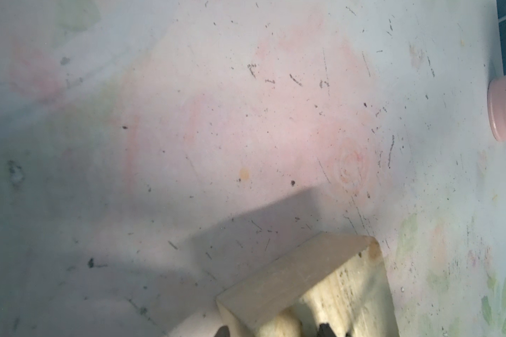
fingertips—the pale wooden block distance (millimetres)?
The fingertips are 27 millimetres from the pale wooden block.
